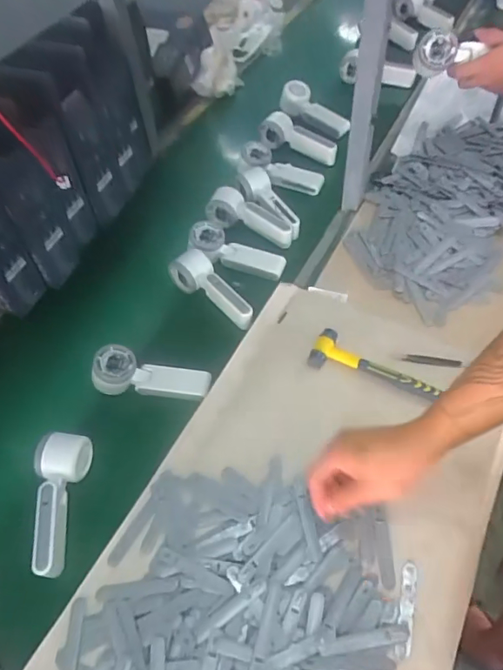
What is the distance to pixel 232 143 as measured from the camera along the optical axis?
3.974ft

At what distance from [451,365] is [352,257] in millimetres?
246

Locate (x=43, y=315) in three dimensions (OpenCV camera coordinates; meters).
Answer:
(-0.350, -0.033, 0.843)

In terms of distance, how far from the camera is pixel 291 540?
58.3cm

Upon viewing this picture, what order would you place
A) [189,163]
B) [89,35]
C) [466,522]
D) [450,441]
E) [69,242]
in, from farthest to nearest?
[189,163]
[69,242]
[89,35]
[466,522]
[450,441]

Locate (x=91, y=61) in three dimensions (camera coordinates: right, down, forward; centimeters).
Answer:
(-24.5, -42.0, 76.9)

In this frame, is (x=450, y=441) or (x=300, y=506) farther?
(x=300, y=506)

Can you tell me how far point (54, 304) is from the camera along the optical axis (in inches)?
33.80

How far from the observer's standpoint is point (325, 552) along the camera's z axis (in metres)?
0.578

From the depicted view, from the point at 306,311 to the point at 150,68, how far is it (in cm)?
59.0

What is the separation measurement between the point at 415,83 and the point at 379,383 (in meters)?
0.803

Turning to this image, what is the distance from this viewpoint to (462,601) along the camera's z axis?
541 mm

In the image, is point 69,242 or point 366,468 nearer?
point 366,468

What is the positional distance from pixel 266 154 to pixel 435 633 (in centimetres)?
82.3

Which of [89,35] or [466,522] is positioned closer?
[466,522]

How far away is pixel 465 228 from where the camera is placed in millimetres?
840

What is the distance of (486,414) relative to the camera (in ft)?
1.441

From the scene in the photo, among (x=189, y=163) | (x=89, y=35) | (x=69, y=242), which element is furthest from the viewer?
(x=189, y=163)

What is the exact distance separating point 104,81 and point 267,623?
0.811 metres

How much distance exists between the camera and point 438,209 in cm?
86.3

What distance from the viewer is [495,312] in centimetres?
74.7

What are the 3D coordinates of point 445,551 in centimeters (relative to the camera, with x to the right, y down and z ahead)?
(22.0, 24.5, 56.7)

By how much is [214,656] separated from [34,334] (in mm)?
552
